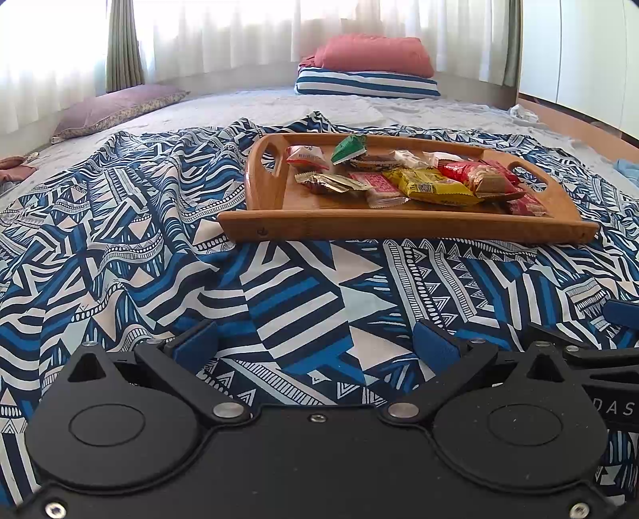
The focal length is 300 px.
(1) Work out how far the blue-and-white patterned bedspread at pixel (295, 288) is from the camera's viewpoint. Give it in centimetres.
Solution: 17.9 cm
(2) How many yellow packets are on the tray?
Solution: There is one yellow packet on the tray.
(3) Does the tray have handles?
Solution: Yes, the tray has a handle at each end.
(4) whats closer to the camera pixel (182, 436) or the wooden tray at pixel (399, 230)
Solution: pixel (182, 436)
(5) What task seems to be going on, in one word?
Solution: Sorting
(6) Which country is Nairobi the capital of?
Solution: Kenya
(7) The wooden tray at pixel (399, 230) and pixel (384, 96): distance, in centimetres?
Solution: 115.5 cm
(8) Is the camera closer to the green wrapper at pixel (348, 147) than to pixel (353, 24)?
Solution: yes
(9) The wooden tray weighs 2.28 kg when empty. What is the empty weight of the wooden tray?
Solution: 2.28 kg
